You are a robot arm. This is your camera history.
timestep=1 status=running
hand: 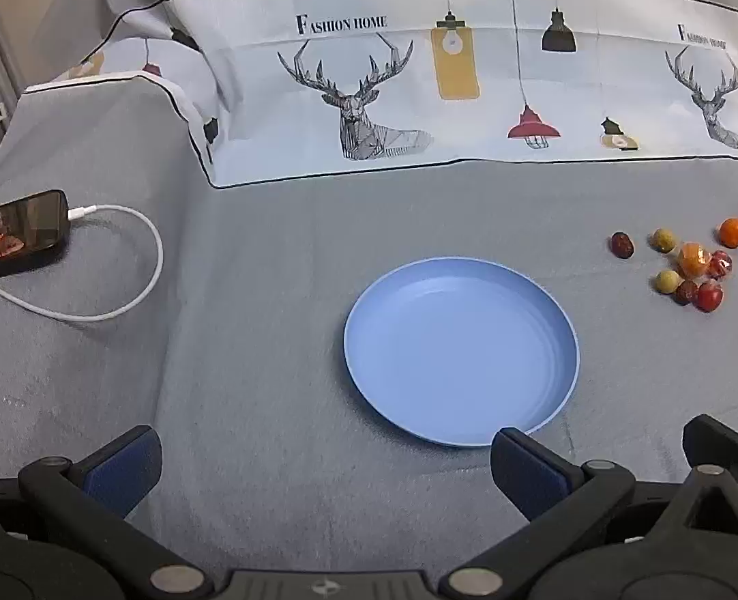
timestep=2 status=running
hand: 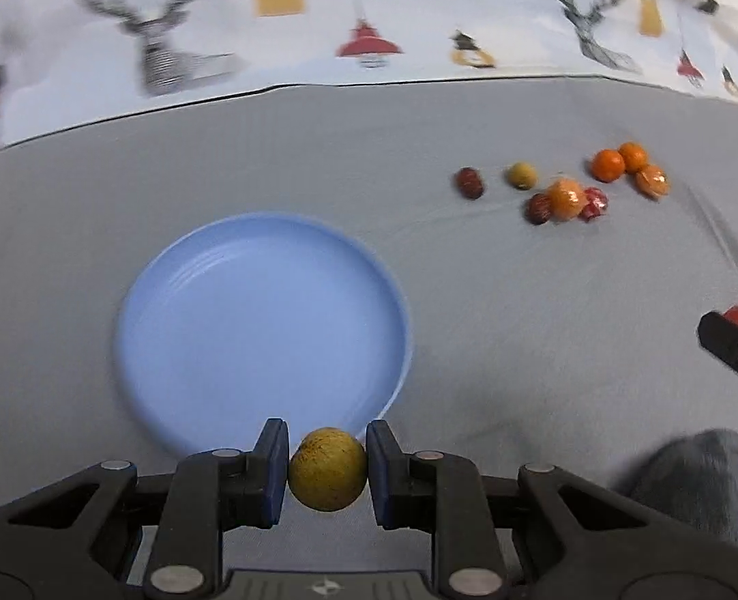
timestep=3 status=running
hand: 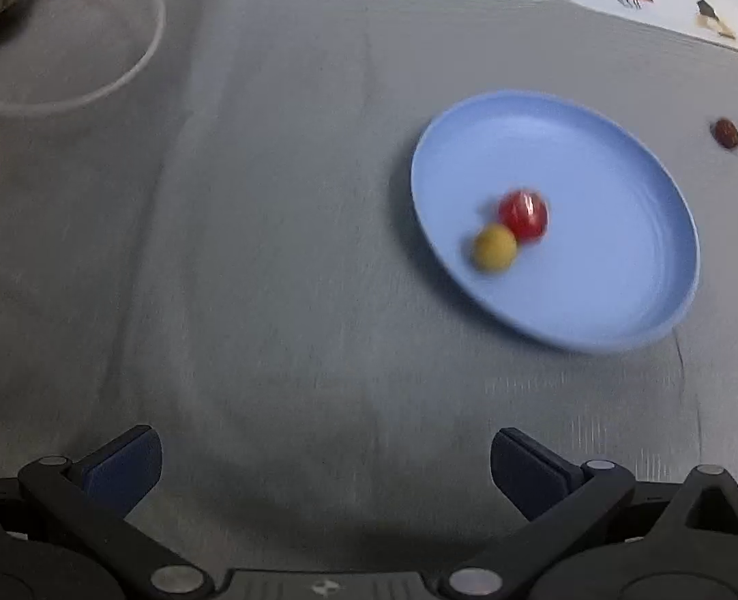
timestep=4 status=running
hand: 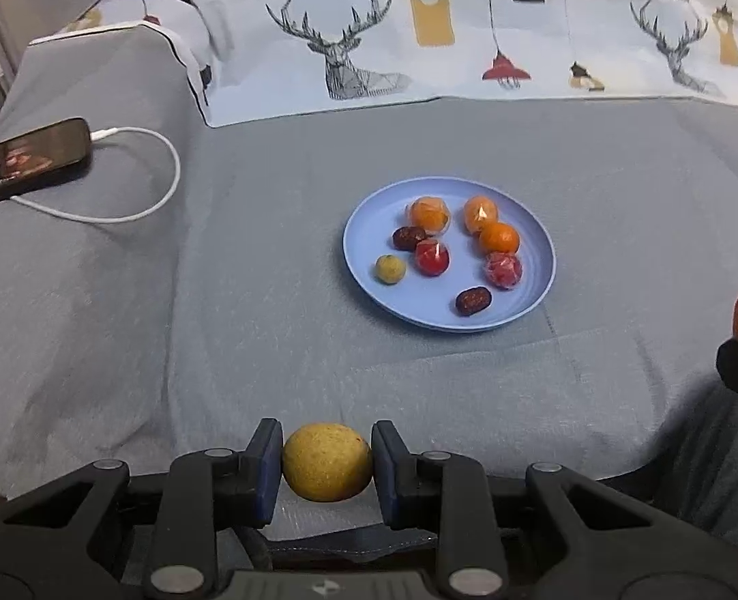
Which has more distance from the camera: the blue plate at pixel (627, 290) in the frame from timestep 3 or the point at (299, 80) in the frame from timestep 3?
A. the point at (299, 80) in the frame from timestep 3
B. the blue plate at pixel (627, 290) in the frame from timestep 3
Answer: A
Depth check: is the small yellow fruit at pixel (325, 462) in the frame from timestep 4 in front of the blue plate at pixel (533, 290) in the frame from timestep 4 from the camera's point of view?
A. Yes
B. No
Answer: A
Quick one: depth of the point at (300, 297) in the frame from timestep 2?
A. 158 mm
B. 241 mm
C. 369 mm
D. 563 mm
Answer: C
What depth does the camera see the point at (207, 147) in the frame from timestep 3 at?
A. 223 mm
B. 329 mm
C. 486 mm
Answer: B
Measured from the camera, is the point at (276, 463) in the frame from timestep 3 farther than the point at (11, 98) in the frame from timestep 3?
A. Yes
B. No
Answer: A
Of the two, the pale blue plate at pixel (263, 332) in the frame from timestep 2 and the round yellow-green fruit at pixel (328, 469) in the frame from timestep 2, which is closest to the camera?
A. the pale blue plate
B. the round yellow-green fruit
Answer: B
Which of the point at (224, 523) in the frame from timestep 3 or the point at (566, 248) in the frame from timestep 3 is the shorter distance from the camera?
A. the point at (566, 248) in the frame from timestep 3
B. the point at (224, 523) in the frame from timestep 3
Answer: B
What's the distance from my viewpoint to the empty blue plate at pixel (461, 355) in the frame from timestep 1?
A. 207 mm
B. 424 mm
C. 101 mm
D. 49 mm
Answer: B
